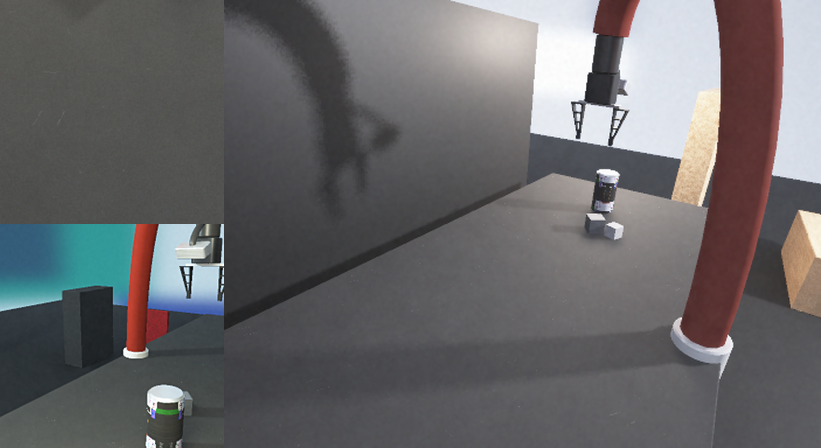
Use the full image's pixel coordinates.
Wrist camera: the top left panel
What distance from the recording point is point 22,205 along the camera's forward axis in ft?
1.43

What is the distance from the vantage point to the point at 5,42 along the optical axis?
0.37 m

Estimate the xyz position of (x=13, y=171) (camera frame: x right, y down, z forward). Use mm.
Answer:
(-91, 56, 422)

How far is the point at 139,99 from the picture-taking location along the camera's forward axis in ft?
1.24

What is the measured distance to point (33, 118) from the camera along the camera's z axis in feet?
1.30

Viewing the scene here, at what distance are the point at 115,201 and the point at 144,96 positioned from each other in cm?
11.1

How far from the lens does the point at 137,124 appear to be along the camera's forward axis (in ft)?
1.27

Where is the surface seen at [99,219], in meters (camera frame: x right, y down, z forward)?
(-0.012, 0.105, 0.434)

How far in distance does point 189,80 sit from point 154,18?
0.06 meters

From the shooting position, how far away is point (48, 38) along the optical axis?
0.37 m

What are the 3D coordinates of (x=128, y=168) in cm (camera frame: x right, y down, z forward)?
(1.5, 5.2, 40.8)

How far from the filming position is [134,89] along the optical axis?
37.6 centimetres

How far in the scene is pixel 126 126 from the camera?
391 mm

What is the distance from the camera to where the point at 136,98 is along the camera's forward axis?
379mm
